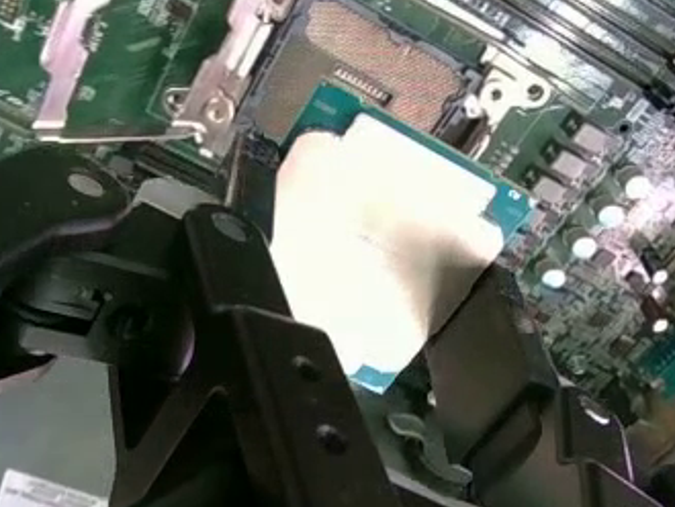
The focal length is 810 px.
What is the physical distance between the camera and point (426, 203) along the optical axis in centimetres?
14.6

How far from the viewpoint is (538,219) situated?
26.7 centimetres

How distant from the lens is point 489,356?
0.463 ft

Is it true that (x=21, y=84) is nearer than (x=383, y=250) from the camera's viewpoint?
No

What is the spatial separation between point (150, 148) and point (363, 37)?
75 mm

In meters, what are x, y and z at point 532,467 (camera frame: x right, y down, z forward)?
(0.028, 0.030, 0.115)

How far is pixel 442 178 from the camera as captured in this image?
0.14 m

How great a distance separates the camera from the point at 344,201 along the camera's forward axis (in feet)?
0.47

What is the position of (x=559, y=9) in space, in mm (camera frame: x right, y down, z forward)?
(63, -69, 236)

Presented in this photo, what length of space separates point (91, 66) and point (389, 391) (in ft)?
0.52

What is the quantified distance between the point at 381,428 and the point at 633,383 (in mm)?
100

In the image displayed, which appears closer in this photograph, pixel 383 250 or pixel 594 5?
pixel 383 250

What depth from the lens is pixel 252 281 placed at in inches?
4.01

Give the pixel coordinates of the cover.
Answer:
[88,35]

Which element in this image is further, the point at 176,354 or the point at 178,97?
the point at 178,97

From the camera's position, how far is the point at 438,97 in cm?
24.7

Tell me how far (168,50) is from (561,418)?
0.557 feet

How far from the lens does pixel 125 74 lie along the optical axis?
0.803ft
